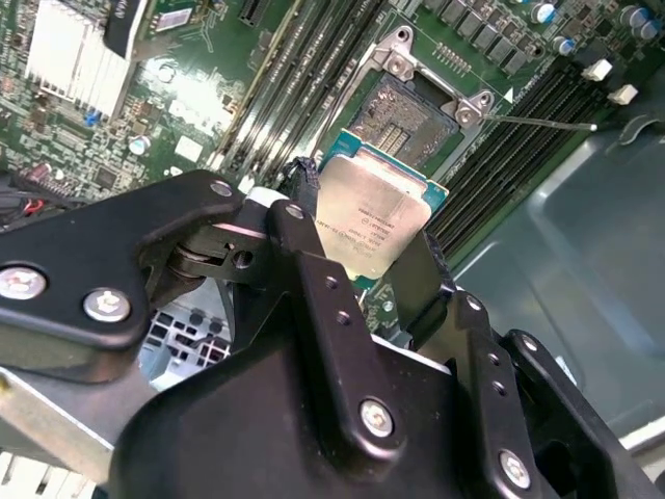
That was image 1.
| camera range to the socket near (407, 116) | 22.5 centimetres |
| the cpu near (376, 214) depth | 15.1 centimetres |
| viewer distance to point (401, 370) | 8.7 centimetres |
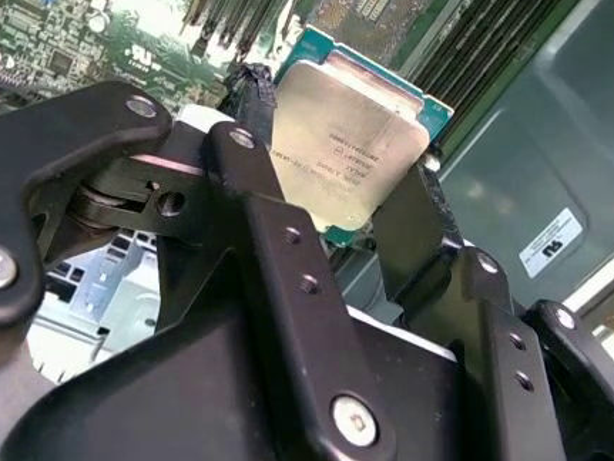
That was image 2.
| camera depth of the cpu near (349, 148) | 15.0 centimetres |
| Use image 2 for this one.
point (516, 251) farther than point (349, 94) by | 11.4 centimetres |
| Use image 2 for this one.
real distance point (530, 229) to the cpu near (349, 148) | 13.7 centimetres |
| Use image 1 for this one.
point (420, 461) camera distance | 6.9 centimetres |
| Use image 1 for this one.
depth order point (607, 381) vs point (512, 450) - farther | point (607, 381) |
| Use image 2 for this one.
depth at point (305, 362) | 6.8 centimetres |
